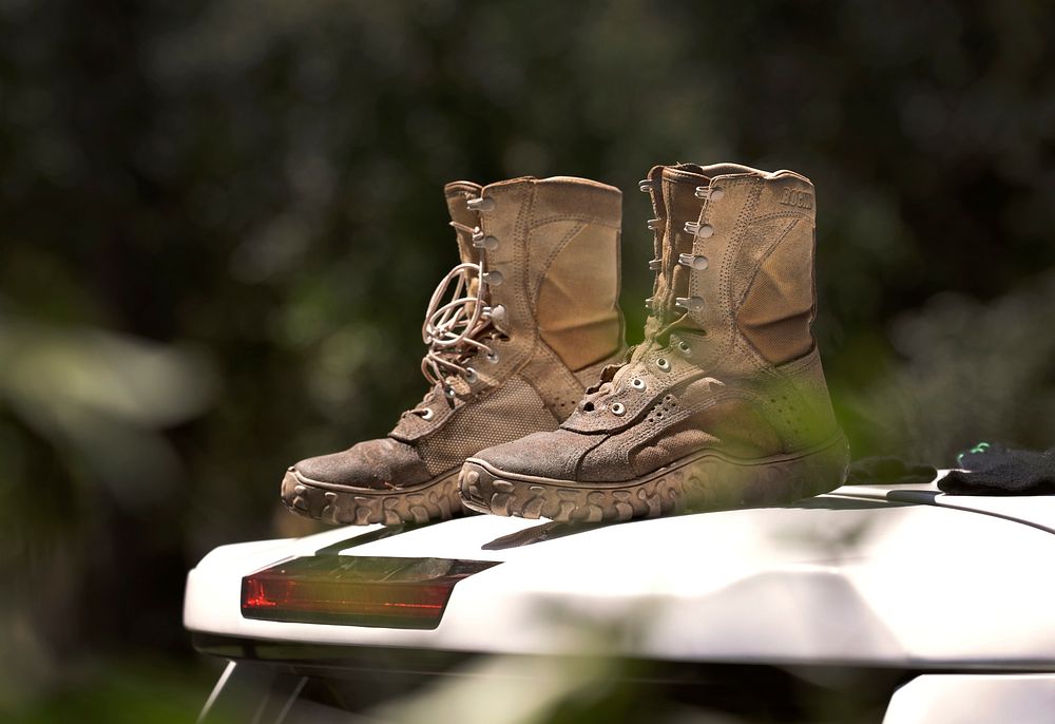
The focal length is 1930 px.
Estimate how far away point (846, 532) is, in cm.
70.5
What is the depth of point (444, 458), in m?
1.58
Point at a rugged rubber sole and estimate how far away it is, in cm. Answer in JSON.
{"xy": [662, 487], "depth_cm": 143.6}
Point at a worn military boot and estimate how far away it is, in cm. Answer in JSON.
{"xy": [695, 373], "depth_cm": 147.1}
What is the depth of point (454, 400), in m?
1.60
